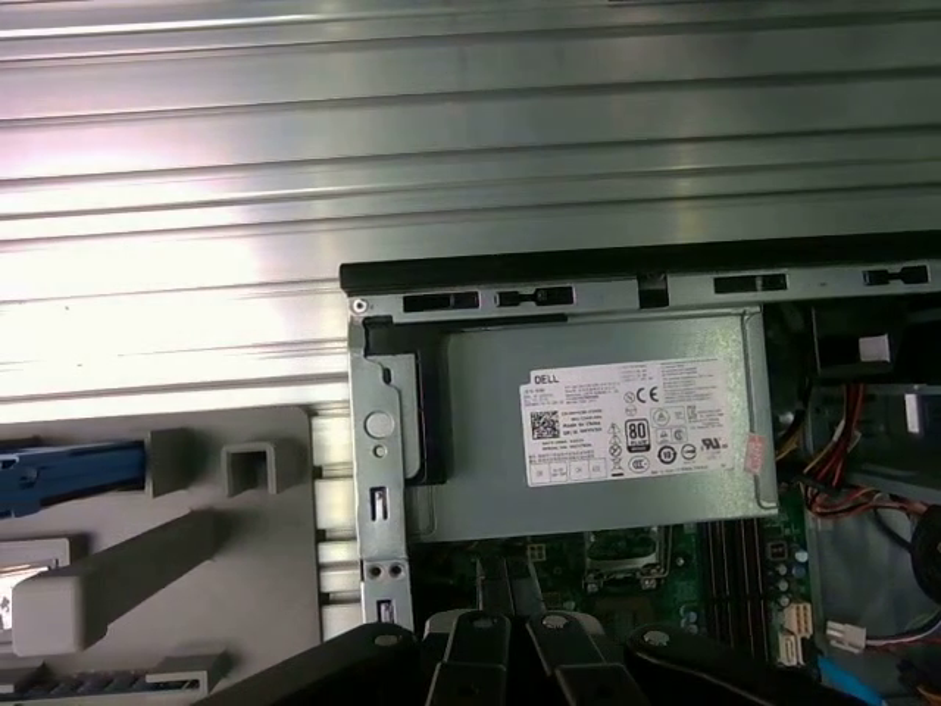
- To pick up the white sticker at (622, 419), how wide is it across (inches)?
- 1.7 inches
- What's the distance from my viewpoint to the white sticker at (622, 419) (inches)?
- 8.5 inches
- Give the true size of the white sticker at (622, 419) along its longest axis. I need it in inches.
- 3.0 inches
